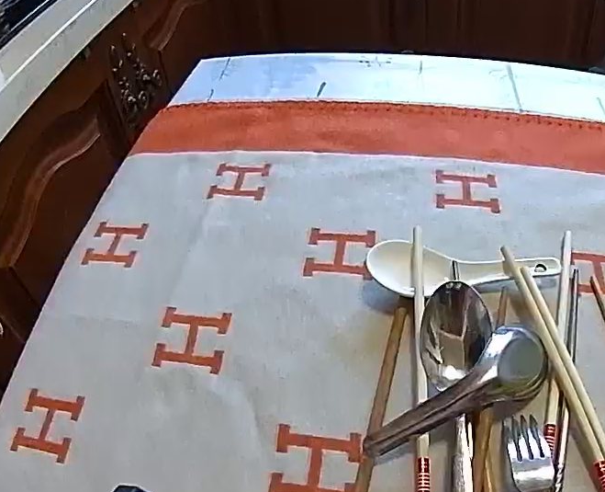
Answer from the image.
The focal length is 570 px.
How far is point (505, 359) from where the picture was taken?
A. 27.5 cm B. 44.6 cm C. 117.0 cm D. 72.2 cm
A

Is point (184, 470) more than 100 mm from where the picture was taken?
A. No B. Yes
B

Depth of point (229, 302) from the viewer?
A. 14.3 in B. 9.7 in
A

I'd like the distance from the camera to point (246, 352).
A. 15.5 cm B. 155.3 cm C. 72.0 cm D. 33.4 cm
D

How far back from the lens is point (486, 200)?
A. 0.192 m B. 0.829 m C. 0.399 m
C

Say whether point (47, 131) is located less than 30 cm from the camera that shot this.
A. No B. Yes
A

